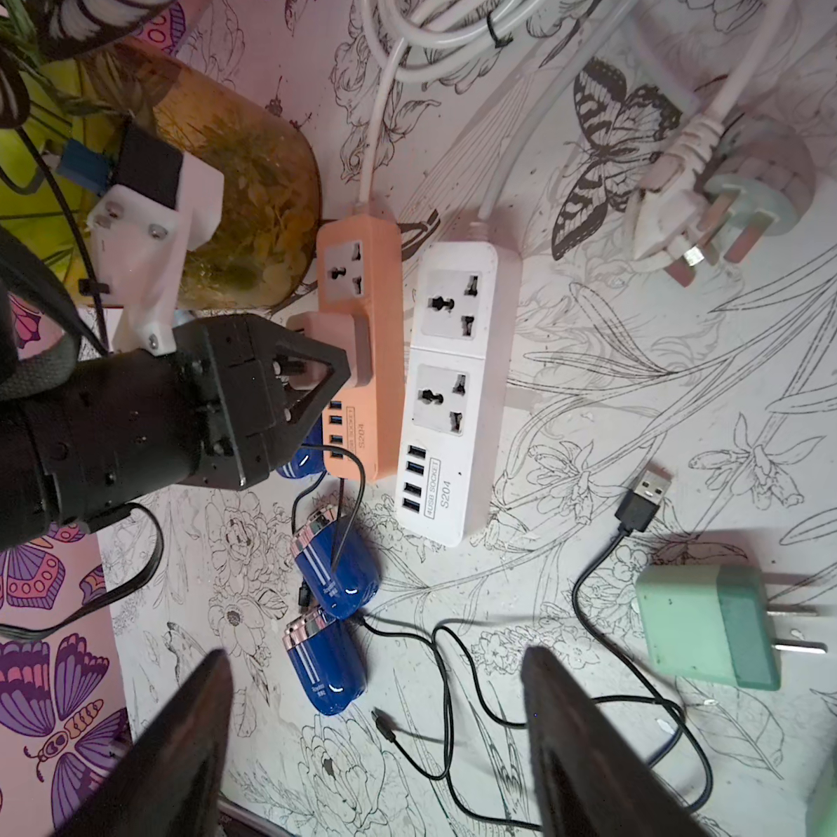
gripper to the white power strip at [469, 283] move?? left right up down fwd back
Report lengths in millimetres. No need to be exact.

right 48; up 31; forward 191

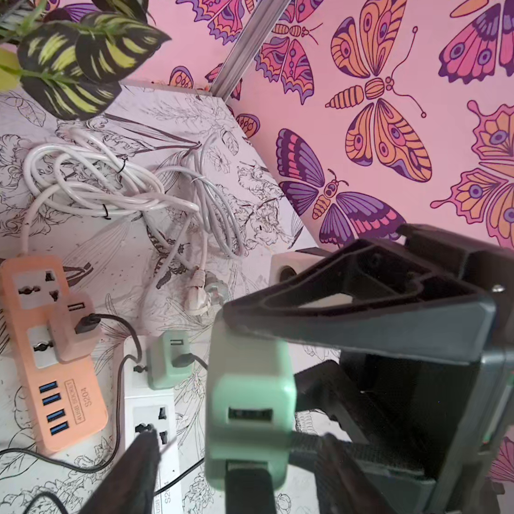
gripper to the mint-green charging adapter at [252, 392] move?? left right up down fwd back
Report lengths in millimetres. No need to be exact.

right 3; up 23; back 1

